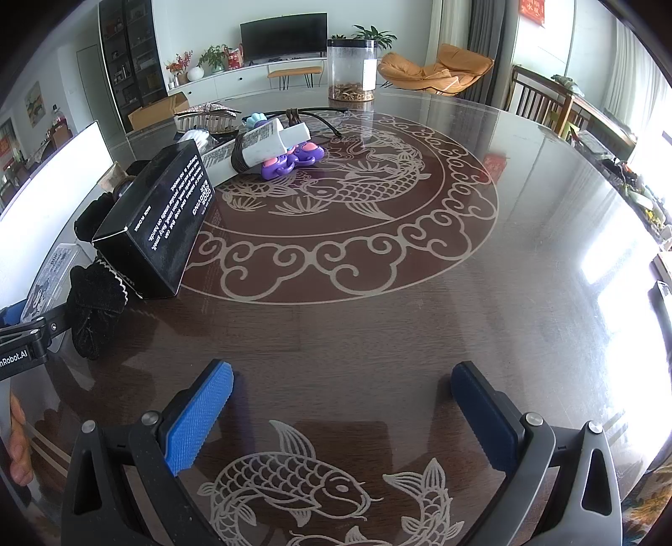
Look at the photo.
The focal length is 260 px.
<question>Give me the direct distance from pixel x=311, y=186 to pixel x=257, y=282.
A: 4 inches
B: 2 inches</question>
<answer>A</answer>
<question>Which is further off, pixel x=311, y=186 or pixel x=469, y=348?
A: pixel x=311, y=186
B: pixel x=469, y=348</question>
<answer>A</answer>
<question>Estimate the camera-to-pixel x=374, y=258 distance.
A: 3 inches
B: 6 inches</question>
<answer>B</answer>
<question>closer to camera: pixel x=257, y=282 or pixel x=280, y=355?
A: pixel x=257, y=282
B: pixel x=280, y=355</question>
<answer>B</answer>
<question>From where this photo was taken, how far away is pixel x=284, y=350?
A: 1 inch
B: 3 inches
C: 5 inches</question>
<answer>C</answer>
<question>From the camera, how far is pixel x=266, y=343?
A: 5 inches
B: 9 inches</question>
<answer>A</answer>
